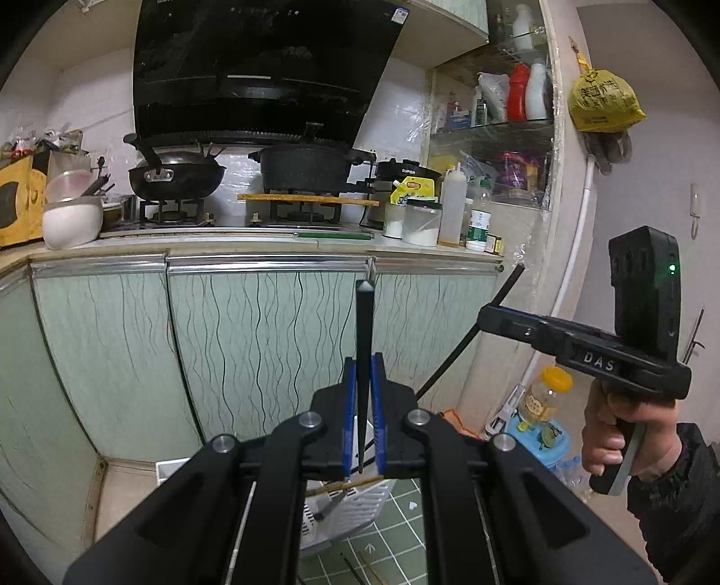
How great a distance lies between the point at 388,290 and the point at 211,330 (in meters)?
0.42

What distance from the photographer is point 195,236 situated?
1.654 feet

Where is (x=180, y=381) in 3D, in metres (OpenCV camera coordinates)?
(-0.440, 0.202, 0.550)

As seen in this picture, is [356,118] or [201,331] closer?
[201,331]

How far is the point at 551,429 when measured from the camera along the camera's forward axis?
0.70 meters

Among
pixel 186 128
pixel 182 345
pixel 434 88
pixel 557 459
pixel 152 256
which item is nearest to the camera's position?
pixel 152 256

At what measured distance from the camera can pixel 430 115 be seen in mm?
1066

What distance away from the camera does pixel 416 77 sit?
990mm

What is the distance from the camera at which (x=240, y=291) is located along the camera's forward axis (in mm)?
543

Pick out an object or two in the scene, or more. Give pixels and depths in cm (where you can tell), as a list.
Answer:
- stove [234,214]
- light worktop [216,245]: 49.7 cm
- black hood [261,68]

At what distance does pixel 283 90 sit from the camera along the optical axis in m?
0.73

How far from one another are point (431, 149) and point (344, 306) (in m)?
0.93

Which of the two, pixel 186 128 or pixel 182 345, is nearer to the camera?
pixel 182 345

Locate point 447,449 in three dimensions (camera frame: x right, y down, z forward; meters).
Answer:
(0.023, 0.040, 0.063)

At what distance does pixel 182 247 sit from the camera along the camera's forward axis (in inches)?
18.52

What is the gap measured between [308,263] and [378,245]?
164mm

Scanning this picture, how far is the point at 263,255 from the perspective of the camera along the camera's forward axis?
0.53 meters

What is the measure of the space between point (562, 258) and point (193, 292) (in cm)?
94.6
